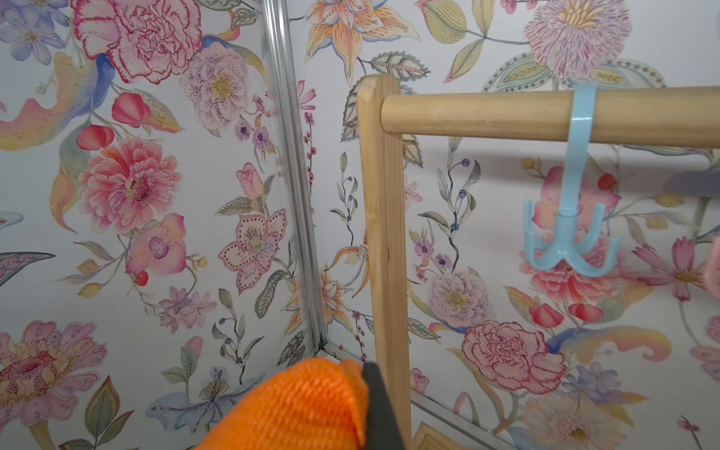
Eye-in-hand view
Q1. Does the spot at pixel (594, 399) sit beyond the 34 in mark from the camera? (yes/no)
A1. no

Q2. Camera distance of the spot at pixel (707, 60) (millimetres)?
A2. The depth is 300 mm.

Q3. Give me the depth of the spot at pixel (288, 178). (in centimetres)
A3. I'd say 66.4 cm.

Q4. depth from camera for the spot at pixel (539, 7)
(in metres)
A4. It's 0.357 m away.

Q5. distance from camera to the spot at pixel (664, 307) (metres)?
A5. The spot at pixel (664, 307) sits about 0.397 m away.

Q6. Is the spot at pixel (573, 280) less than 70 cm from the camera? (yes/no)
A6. yes

